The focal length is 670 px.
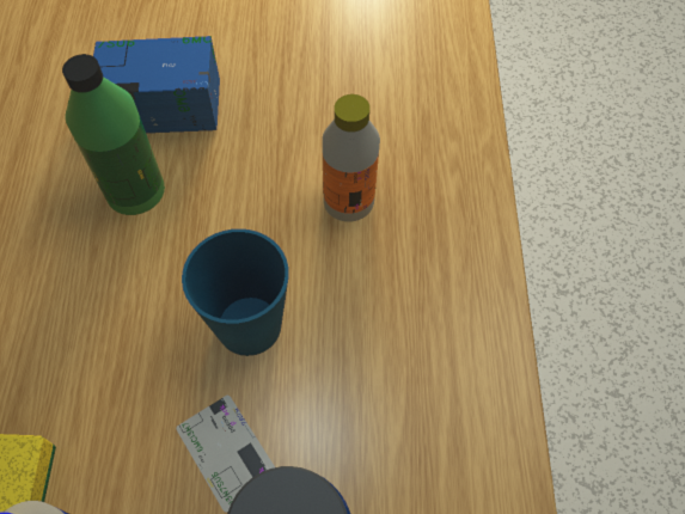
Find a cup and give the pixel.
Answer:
(238, 288)

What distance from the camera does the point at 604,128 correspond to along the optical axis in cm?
159.6

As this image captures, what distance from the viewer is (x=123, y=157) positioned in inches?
23.58

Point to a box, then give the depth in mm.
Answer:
(166,80), 678 mm

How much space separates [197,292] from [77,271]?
164mm

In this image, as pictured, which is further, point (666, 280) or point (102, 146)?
point (666, 280)

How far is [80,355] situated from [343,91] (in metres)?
0.398

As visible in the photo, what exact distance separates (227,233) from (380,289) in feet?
0.538

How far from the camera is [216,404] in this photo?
57.3 cm

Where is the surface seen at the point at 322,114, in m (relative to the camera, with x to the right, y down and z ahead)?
(-0.023, -0.155, 0.740)

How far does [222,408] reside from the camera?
1.875 ft

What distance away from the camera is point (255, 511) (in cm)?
39.2

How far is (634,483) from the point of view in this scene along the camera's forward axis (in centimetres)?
119.7

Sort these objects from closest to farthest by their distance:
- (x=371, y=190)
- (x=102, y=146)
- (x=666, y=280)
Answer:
(x=102, y=146) < (x=371, y=190) < (x=666, y=280)

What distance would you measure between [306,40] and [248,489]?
56.0cm

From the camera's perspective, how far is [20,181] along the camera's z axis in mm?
693

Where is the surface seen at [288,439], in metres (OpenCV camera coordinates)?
(-0.046, 0.155, 0.560)

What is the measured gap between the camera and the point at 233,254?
1.863 ft
